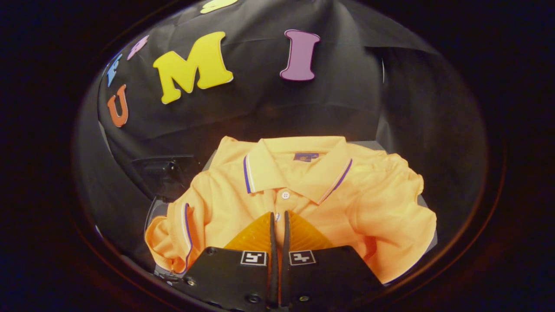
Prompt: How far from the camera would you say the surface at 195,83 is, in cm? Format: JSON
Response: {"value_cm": 41.8}

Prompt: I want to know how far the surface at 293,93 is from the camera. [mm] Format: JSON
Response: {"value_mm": 513}

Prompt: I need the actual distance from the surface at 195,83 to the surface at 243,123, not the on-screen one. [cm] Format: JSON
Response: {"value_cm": 31.7}

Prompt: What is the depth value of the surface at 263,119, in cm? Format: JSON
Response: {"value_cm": 58.9}

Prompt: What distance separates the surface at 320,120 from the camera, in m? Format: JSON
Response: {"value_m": 0.602}

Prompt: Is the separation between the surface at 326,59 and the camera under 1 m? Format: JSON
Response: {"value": true}

